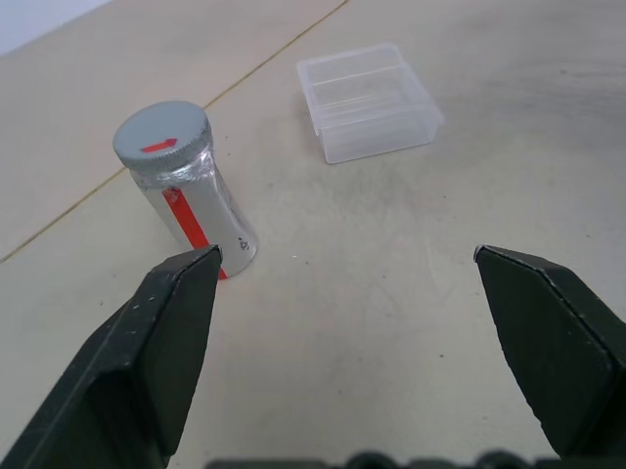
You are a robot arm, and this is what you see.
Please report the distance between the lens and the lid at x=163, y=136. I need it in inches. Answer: That's 7.5 inches.
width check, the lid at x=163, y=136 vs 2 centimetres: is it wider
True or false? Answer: true
